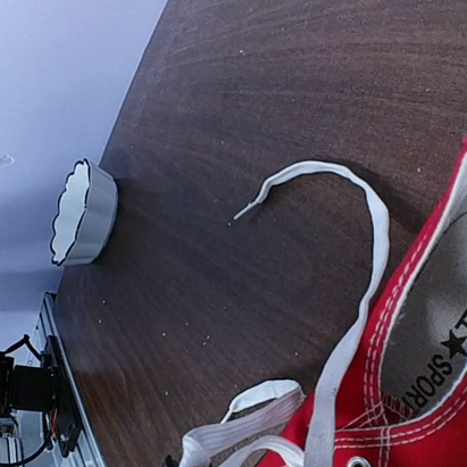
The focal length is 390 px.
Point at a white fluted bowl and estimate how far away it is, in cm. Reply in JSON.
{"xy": [83, 221], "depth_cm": 42.0}
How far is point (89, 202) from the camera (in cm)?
42.0
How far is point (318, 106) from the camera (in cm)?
21.2
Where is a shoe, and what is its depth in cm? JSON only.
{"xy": [422, 386], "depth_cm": 11.9}
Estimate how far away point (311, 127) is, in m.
0.215
